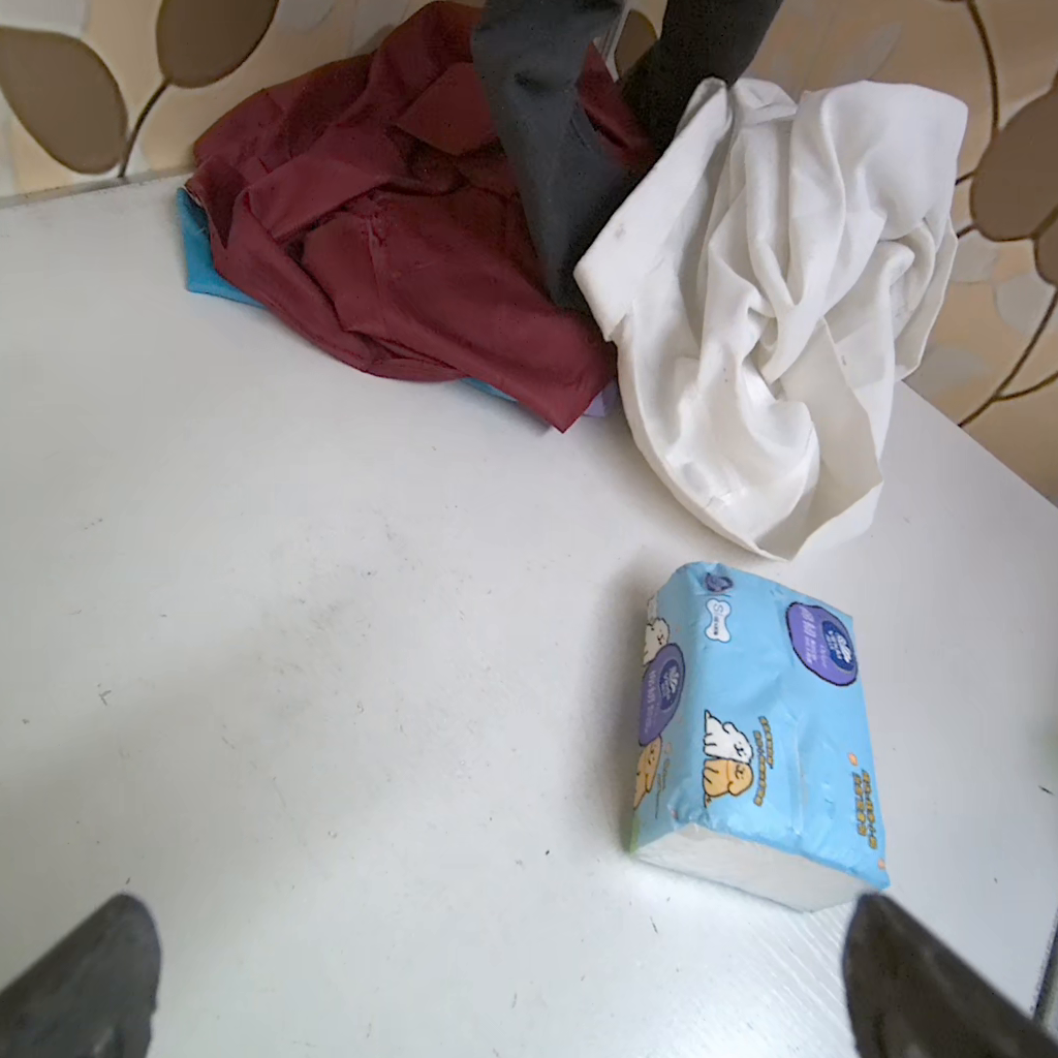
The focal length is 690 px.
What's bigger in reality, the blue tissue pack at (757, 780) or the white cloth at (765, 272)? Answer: the white cloth
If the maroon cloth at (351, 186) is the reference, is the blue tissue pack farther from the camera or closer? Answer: closer
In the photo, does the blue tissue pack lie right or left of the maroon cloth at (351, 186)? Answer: right
